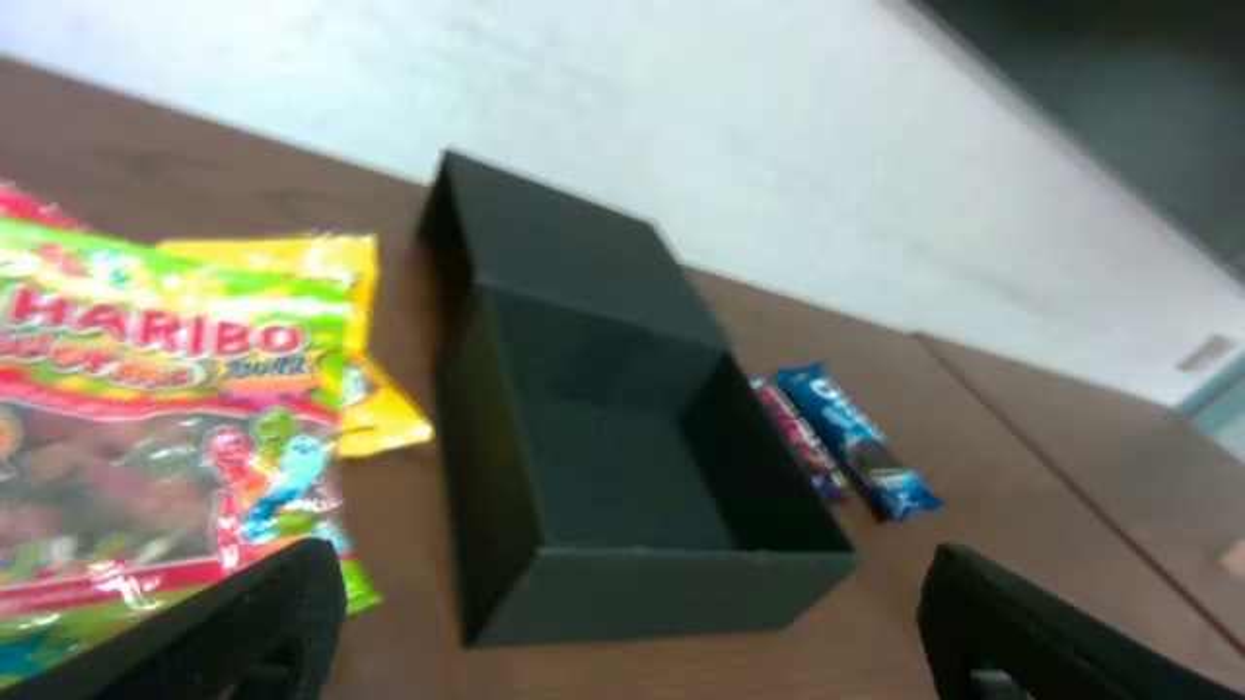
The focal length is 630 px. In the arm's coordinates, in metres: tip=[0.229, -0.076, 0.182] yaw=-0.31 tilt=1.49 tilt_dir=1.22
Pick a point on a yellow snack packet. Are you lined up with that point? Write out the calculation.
Yellow snack packet: pixel (386, 424)
Going straight down, the gripper lands: below the picture
Gap right in the picture ≈ -0.049 m
Gap up in the picture ≈ 0.195 m
Picture right, in the arm's axes = (cos(yaw), sin(yaw)) = (cos(-0.31), sin(-0.31)) = (0.952, -0.305)
Picture up, in the arm's axes = (-sin(yaw), cos(yaw)) = (0.305, 0.952)
Move = gap right × picture right + gap up × picture up = -0.049 × (0.952, -0.305) + 0.195 × (0.305, 0.952) = (0.013, 0.201) m
Goal = tip + move = (0.229, -0.076) + (0.013, 0.201) = (0.242, 0.125) m
Distance to move = √(0.013² + 0.201²) = 0.201 m
Lined up (within 0.02 m)? 0.201 ≥ 0.02, so no
